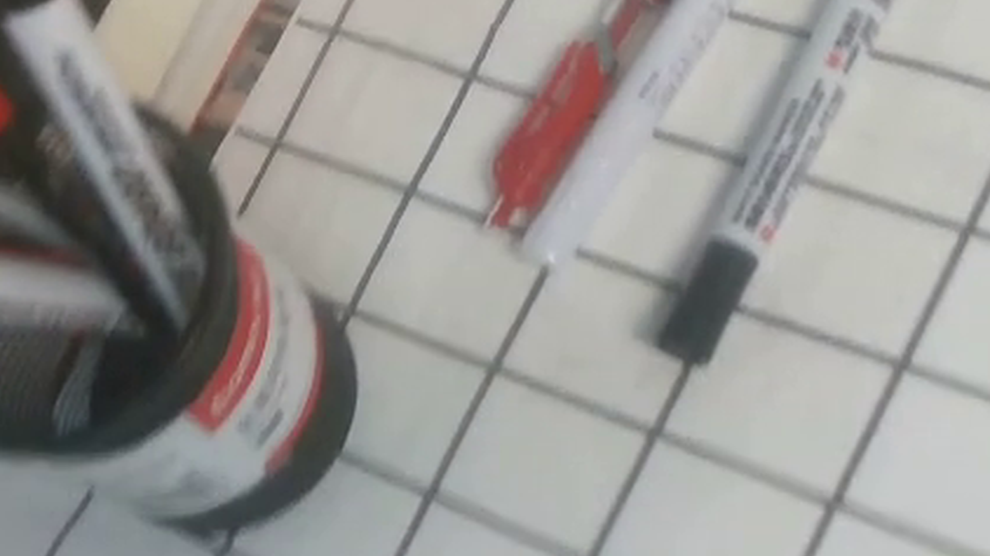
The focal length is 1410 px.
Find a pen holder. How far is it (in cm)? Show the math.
Pixel: (214, 425)
Endpoints: (29, 461), (277, 265)
Apparent span = √((277 − 29)² + (461 − 265)²) = 316 px
True span ≈ 7.8 cm
Depth = focal length × true span ÷ apparent span = 1410 × 7.8 ÷ 316 = 34.8 cm
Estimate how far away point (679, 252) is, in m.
0.380
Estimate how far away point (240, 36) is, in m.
0.438
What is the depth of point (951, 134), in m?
0.368
